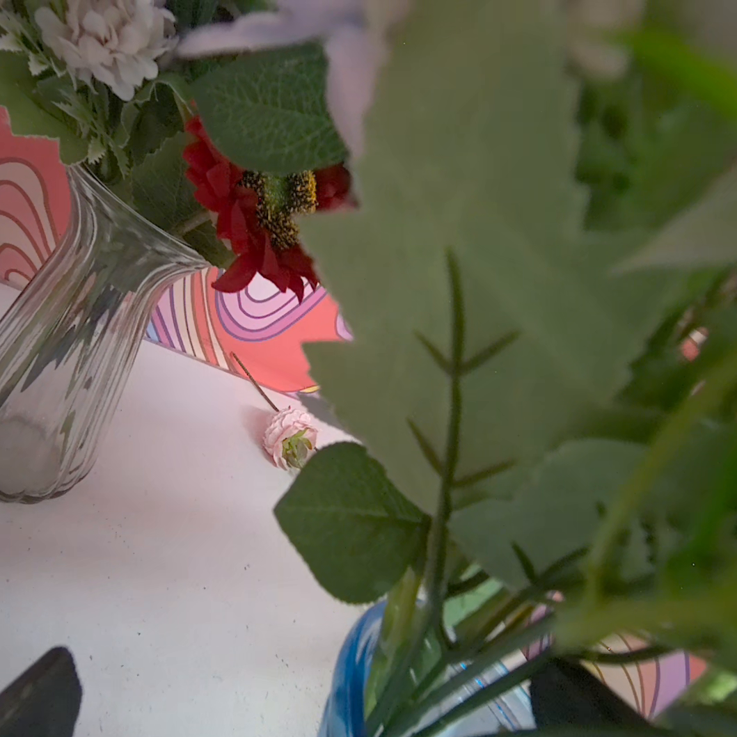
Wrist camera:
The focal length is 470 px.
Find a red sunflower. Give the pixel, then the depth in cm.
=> (262, 211), 19.4 cm
